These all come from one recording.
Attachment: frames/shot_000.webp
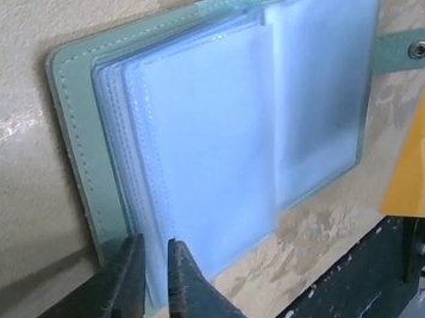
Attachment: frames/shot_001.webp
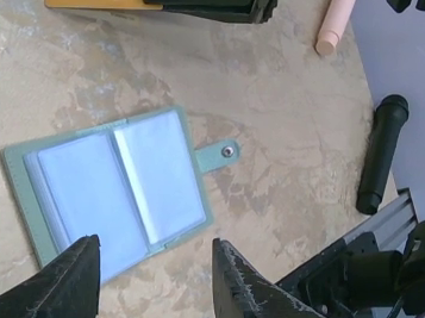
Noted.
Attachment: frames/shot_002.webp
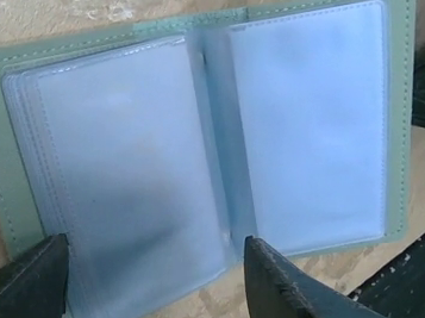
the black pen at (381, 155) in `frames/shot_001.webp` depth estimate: 0.68 metres
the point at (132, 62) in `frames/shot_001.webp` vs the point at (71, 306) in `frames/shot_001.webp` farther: the point at (132, 62) in `frames/shot_001.webp`
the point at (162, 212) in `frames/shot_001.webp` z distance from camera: 0.35 metres
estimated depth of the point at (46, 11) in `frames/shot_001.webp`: 0.32 metres
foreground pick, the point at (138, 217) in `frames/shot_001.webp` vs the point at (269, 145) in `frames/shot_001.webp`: the point at (138, 217) in `frames/shot_001.webp`
